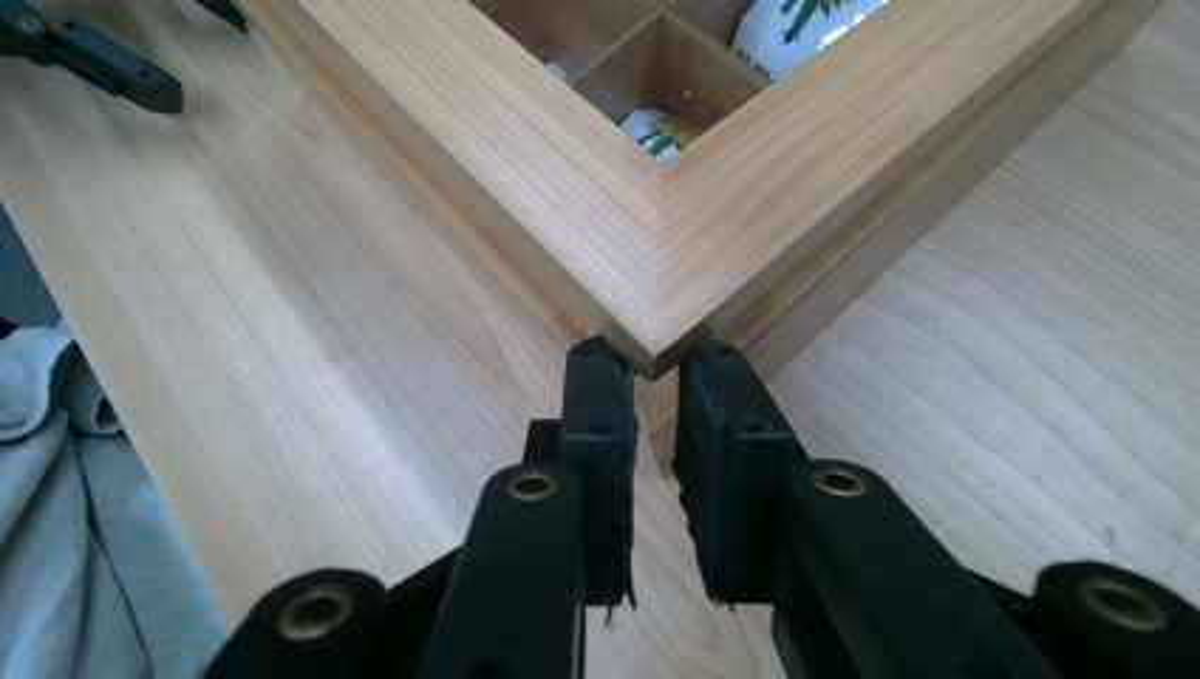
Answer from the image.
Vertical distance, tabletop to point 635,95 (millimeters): 54
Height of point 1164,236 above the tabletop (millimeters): 0
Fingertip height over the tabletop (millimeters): 91
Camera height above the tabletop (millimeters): 200
